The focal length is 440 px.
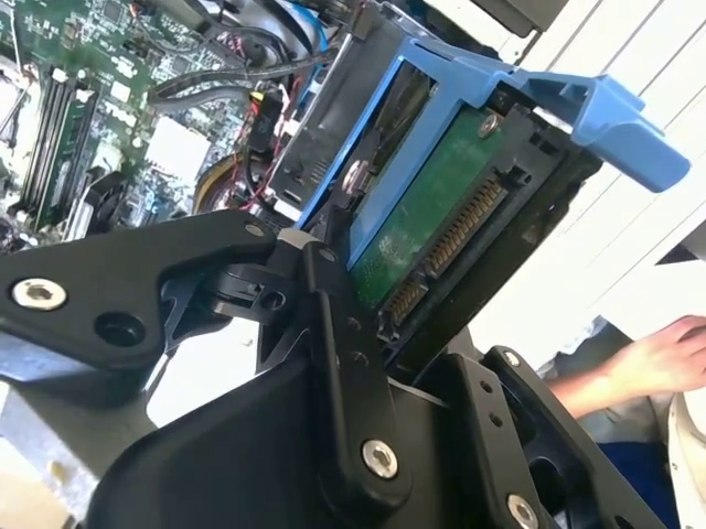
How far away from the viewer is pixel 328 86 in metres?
0.226

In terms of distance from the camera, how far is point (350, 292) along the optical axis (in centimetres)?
10.2

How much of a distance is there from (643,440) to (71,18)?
101.4 cm

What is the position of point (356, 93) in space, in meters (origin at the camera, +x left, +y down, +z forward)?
(-0.003, -0.087, 0.225)

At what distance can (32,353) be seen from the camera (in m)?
0.060

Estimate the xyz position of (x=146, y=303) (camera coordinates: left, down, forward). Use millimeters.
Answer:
(34, 7, 73)

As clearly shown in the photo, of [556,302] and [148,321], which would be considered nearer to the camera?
[148,321]

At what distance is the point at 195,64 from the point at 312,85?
0.128 m

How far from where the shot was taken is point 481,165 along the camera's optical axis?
0.316ft

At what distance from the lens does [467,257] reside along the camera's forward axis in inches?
3.85

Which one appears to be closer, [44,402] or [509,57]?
[44,402]

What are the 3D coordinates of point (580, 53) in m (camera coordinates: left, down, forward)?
(-0.181, -0.165, 0.342)

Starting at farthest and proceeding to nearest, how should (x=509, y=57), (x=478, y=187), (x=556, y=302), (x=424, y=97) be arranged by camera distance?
(x=556, y=302) > (x=509, y=57) > (x=424, y=97) > (x=478, y=187)

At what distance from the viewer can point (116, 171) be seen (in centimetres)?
36.2

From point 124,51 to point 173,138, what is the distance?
73 millimetres

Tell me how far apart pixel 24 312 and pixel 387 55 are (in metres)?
0.198

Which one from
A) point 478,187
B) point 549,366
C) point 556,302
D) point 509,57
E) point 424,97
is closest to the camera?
point 478,187

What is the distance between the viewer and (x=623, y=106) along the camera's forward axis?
2.93 inches

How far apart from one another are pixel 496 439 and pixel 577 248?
39.3 centimetres

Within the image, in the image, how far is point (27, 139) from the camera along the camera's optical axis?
37.5 centimetres

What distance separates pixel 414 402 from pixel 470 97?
7.2 centimetres

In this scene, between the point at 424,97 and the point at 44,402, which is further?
the point at 424,97

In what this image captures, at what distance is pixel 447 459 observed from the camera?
0.272ft
